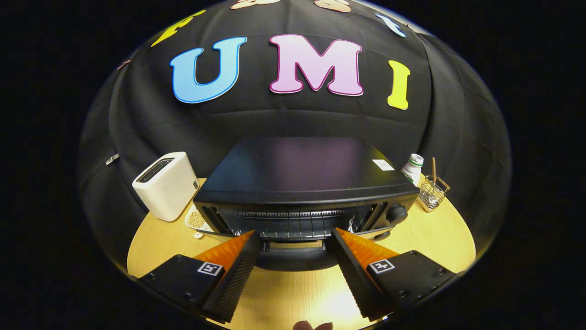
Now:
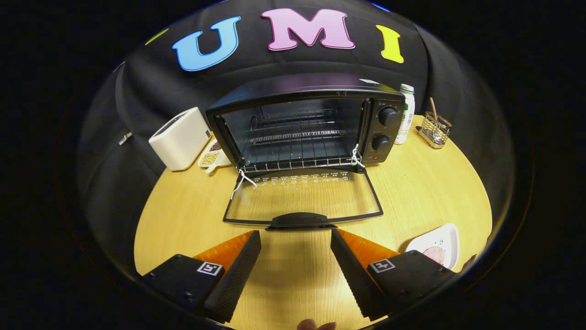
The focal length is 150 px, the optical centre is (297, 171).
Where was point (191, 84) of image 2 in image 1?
[183, 117]
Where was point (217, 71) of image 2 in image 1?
[211, 109]
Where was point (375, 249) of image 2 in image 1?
on the gripper
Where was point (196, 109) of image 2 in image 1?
[184, 155]
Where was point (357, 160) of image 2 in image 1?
hidden
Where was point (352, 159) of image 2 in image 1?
hidden
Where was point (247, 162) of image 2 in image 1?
hidden
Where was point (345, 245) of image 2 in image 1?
on the gripper
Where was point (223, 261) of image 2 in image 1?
on the gripper
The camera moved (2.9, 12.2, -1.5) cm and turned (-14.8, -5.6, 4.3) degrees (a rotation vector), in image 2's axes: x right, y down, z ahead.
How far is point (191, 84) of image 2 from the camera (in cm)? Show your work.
Match in image 1: (183, 117)
Lens distortion: too large to triangulate
Estimated depth: about 42.4 cm
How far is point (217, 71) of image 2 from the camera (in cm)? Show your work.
Match in image 1: (211, 109)
Lens distortion: too large to triangulate
Estimated depth: about 41.8 cm
